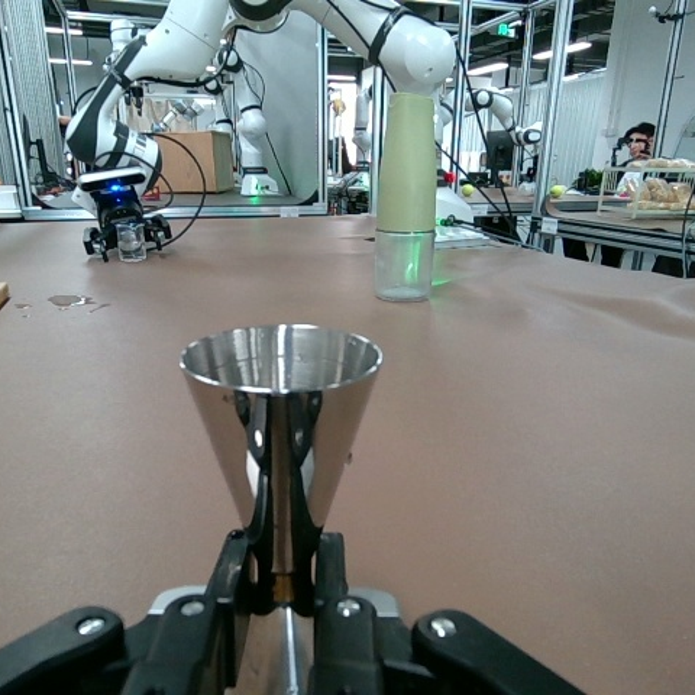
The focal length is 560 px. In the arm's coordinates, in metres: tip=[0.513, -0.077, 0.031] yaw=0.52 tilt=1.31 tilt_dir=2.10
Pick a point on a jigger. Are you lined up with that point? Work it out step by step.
Jigger: at (280, 391)
Where the gripper would land if it went straight down: (284, 565)
Offset right in the image ~ 0.004 m
Offset up in the image ~ -0.033 m, ignoring height (the point only appears above the landing spot because of the viewpoint)
Image right, in the arm's axes = (cos(yaw), sin(yaw)) = (cos(0.52), sin(0.52)) = (0.868, 0.497)
Image up, in the arm's axes = (-sin(yaw), cos(yaw)) = (-0.497, 0.868)
Move = offset right * image right + offset up * image up = 0.004 * (0.868, 0.497) + (-0.033) * (-0.497, 0.868) = (0.020, -0.027) m
Target = tip + move = (0.513, -0.077) + (0.020, -0.027) = (0.533, -0.104) m
Distance to move = sqrt(0.020**2 + (-0.027)**2) = 0.034 m
Lined up (within 0.02 m)? 0.034 >= 0.02, so no
